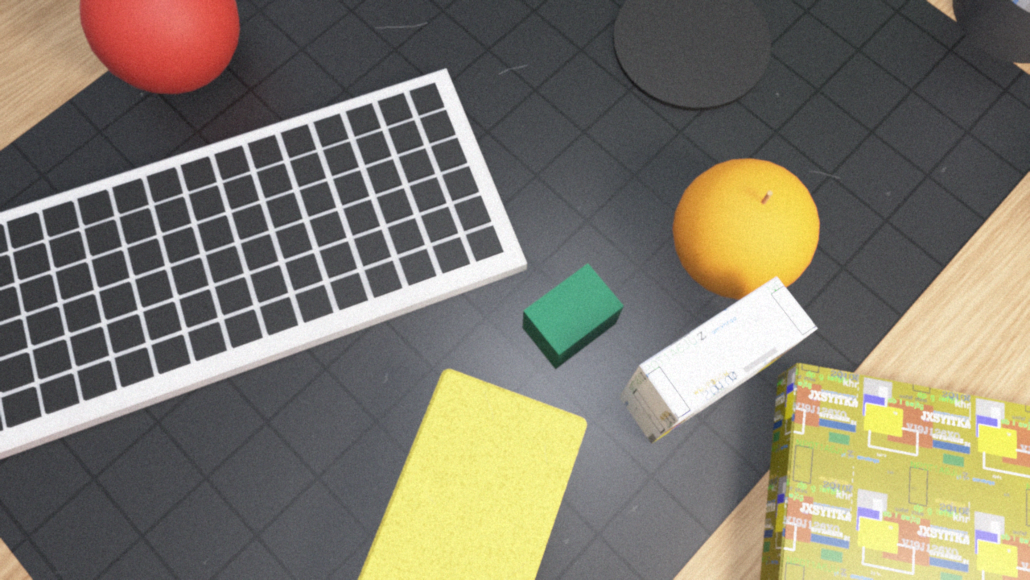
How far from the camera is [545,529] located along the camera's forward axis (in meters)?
0.369

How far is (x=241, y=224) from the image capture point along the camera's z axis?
437 mm

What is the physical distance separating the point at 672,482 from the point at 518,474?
0.284 ft

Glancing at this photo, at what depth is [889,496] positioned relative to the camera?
381 millimetres

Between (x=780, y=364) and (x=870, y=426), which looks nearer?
(x=870, y=426)

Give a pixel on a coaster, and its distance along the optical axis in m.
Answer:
(692,50), 0.489 m

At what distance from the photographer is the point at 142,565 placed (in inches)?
15.64

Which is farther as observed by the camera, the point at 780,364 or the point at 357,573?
the point at 780,364

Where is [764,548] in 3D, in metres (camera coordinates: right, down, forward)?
(0.123, 0.127, 0.398)

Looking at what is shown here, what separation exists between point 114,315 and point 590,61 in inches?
11.92

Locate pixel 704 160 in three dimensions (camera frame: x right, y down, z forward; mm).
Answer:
(110, -75, 470)

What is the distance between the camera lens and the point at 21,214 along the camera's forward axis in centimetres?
44.1

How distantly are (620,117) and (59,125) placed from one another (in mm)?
328

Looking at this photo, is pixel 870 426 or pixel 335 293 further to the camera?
pixel 335 293

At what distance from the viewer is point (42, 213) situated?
441 mm

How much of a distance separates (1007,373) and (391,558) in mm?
333

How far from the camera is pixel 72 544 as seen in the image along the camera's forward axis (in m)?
0.400

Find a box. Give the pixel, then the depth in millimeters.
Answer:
[714,358], 358 millimeters

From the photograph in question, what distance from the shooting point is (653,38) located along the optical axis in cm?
49.2
